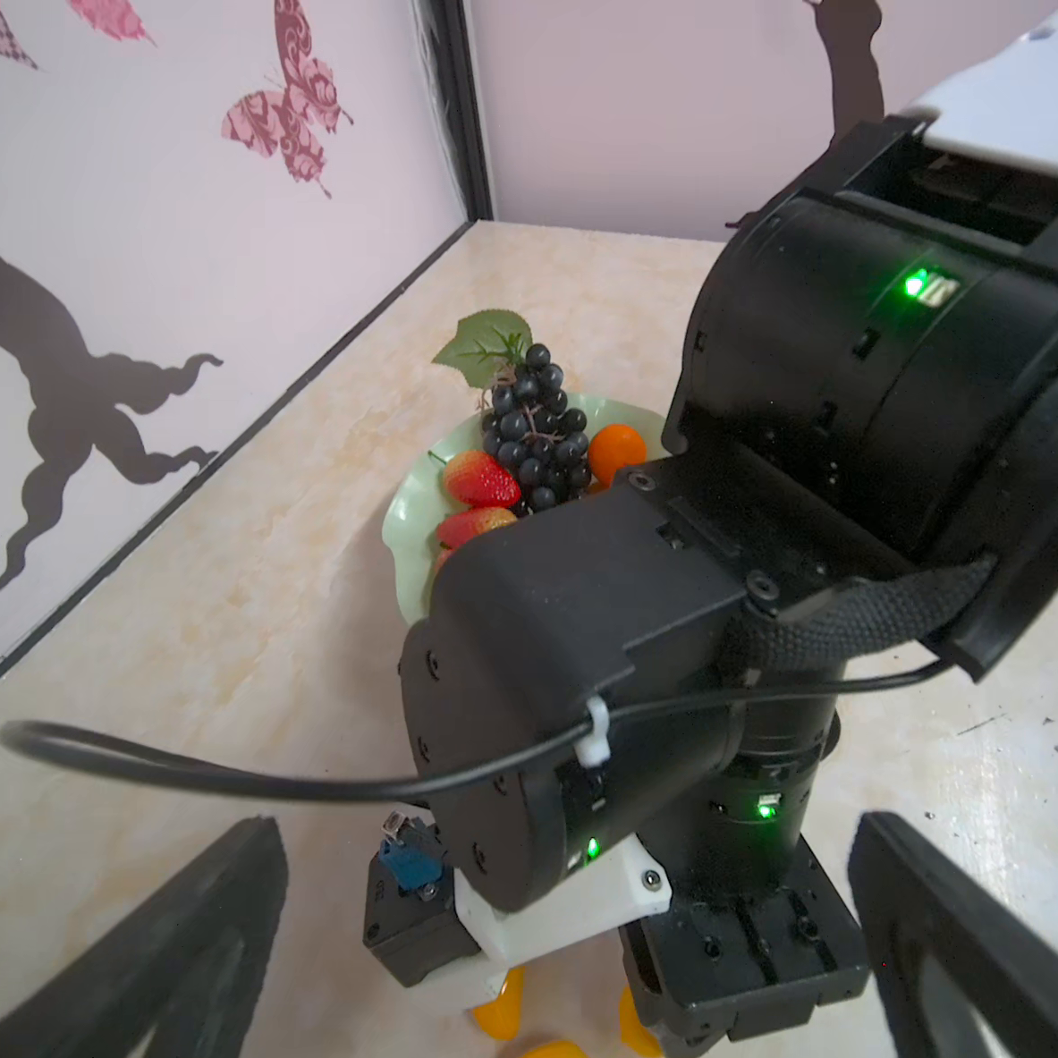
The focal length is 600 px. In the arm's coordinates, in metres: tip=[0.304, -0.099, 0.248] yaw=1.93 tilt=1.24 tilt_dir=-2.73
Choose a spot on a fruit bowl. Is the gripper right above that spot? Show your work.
Fruit bowl: pixel (418, 508)
Spot straight below the gripper: (569, 890)
Gap right in the picture ≈ -0.121 m
Gap up in the picture ≈ 0.269 m
Picture right, in the arm's axes = (cos(yaw), sin(yaw)) = (cos(1.93), sin(1.93)) = (-0.352, 0.936)
Picture up, in the arm's axes = (-sin(yaw), cos(yaw)) = (-0.936, -0.352)
Move = gap right × picture right + gap up × picture up = -0.121 × (-0.352, 0.936) + 0.269 × (-0.936, -0.352) = (-0.209, -0.208) m
Target = tip + move = (0.304, -0.099) + (-0.209, -0.208) = (0.095, -0.307) m
Length of the move = √((-0.209)² + (-0.208)²) = 0.295 m
Lined up (within 0.02 m)? 0.295 ≥ 0.02, so no
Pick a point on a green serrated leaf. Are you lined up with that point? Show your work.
Green serrated leaf: pixel (495, 337)
Spot straight below the gripper: (569, 890)
Gap right in the picture ≈ -0.061 m
Gap up in the picture ≈ 0.371 m
Picture right, in the arm's axes = (cos(yaw), sin(yaw)) = (cos(1.93), sin(1.93)) = (-0.352, 0.936)
Picture up, in the arm's axes = (-sin(yaw), cos(yaw)) = (-0.936, -0.352)
Move = gap right × picture right + gap up × picture up = -0.061 × (-0.352, 0.936) + 0.371 × (-0.936, -0.352) = (-0.326, -0.188) m
Target = tip + move = (0.304, -0.099) + (-0.326, -0.188) = (-0.022, -0.287) m
Length of the move = √((-0.326)² + (-0.188)²) = 0.376 m
Lined up (within 0.02 m)? 0.376 ≥ 0.02, so no
